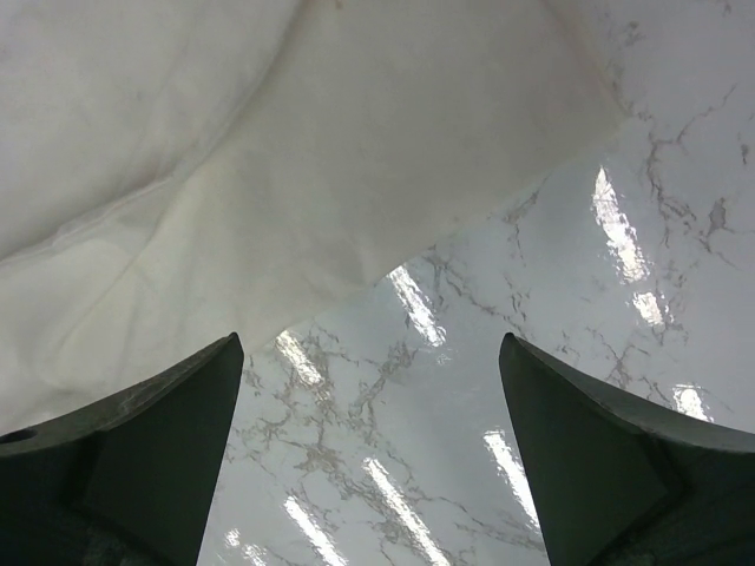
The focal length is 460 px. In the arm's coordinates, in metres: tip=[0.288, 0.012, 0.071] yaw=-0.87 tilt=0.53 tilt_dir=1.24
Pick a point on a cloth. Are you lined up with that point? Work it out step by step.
Cloth: pixel (186, 205)
Going straight down, the gripper lands at: (410, 277)
Gap right in the picture ≈ -0.109 m
Gap up in the picture ≈ 0.026 m
Picture right, in the arm's axes = (cos(yaw), sin(yaw)) = (cos(-0.87), sin(-0.87)) = (0.645, -0.764)
Picture up, in the arm's axes = (-sin(yaw), cos(yaw)) = (0.764, 0.645)
Move = gap right × picture right + gap up × picture up = -0.109 × (0.645, -0.764) + 0.026 × (0.764, 0.645) = (-0.050, 0.100) m
Goal = tip + move = (0.288, 0.012) + (-0.050, 0.100) = (0.238, 0.112) m
Length of the move = √((-0.050)² + 0.100²) = 0.112 m
Lined up (within 0.02 m)? 0.112 ≥ 0.02, so no
